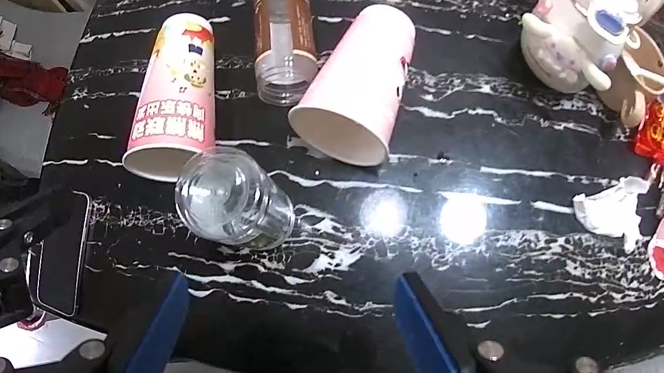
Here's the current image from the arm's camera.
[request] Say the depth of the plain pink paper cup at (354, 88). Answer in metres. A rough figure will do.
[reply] 0.27
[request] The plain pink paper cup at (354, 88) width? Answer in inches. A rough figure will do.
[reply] 3
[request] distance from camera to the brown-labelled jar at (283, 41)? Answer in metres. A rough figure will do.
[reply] 0.32
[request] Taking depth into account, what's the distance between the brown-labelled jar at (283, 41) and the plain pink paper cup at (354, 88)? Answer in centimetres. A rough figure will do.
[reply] 9
